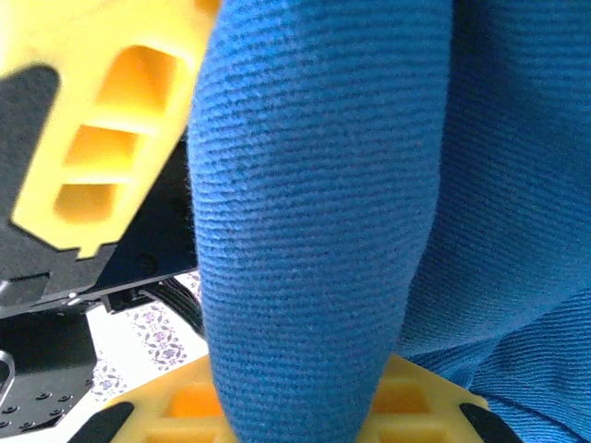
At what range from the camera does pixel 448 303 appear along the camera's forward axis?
0.080m

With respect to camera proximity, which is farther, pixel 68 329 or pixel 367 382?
pixel 68 329

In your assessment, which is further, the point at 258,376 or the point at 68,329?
the point at 68,329

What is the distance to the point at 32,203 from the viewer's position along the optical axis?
1.89 inches

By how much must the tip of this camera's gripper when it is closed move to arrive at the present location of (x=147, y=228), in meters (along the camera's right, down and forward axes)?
(-0.041, -0.035, 0.006)

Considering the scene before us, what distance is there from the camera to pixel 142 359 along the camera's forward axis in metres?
0.683

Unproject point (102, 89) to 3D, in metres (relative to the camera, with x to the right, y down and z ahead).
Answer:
(-0.023, -0.016, 0.042)

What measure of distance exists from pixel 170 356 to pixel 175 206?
69.9cm

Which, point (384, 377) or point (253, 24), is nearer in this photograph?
point (253, 24)

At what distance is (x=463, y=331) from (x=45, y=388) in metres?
0.190

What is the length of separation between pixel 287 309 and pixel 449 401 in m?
0.038

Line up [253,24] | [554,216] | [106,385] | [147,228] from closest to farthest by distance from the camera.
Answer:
[253,24], [554,216], [147,228], [106,385]

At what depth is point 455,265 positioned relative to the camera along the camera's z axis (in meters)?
0.076

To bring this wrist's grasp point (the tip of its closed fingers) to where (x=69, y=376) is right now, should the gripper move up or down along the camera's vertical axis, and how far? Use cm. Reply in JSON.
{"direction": "down", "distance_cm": 3.9}

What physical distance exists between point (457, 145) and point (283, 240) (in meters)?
0.043

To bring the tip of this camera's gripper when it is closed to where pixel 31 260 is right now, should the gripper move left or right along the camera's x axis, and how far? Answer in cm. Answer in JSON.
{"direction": "left", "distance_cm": 4.2}

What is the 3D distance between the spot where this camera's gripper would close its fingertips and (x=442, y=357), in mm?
43

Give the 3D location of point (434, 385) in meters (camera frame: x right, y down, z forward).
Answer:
(0.025, 0.029, 0.066)

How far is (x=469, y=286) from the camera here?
0.077 meters

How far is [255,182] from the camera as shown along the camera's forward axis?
0.137ft

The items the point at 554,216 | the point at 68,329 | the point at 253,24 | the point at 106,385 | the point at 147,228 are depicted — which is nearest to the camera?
the point at 253,24

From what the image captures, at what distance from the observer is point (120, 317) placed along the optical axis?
65.4cm

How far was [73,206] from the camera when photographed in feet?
0.181

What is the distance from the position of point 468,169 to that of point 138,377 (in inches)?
29.64

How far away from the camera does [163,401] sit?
0.063 metres

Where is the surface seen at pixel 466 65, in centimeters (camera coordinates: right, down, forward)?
(2.9, -2.7, 6.1)

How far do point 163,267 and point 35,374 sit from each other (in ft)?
0.383
